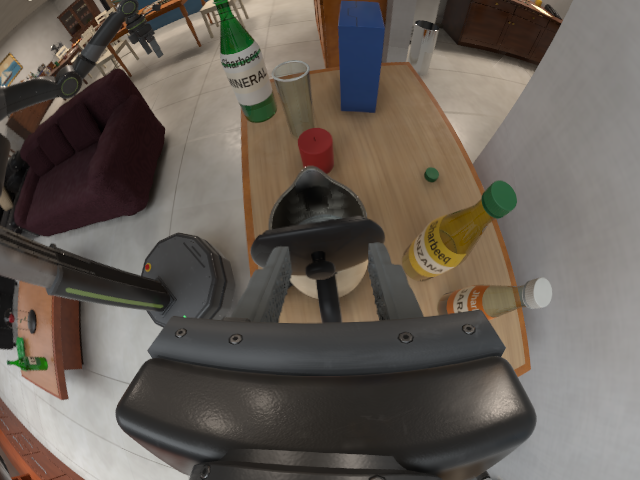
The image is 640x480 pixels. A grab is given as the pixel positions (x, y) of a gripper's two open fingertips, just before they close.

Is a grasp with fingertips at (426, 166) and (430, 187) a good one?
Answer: Yes

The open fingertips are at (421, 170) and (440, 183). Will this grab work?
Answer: Yes

